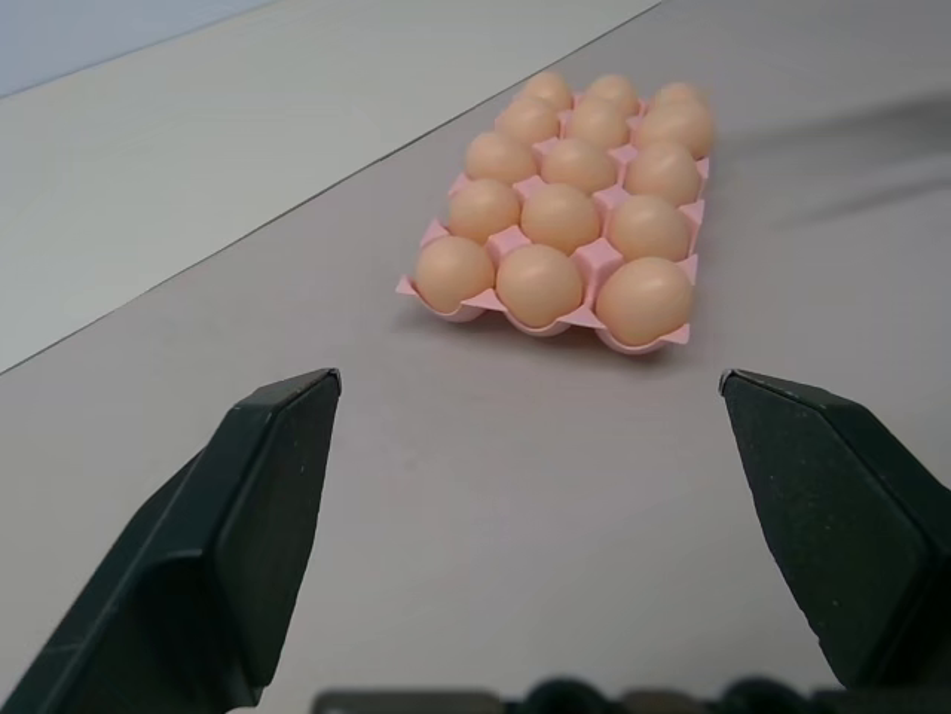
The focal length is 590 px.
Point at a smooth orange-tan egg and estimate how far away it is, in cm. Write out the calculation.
Position in the image: (453, 267)
Edge pixels: (418, 292), (483, 250)
Size in the image = √((483 − 418)² + (292 − 250)²) = 77 px
Real size ≈ 3.6 cm
Distance = focal length × real size ÷ size in the image = 590 × 3.6 ÷ 77 = 27.6 cm
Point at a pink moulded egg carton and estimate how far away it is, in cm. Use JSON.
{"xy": [596, 259], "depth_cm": 27.9}
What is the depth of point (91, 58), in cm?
58.3
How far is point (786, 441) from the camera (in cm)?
8.5
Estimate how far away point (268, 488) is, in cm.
7.0
